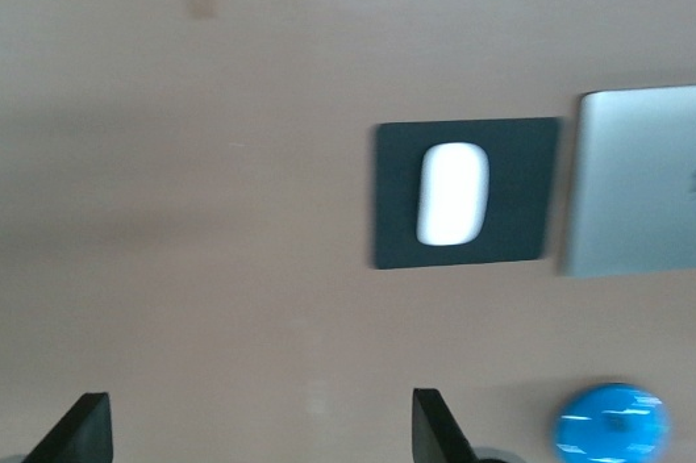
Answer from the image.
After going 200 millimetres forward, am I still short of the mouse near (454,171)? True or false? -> true
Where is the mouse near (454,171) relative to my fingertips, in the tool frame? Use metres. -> 0.176 metres to the right / 0.066 metres up / 0.380 metres forward
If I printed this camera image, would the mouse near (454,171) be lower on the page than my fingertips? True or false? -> false
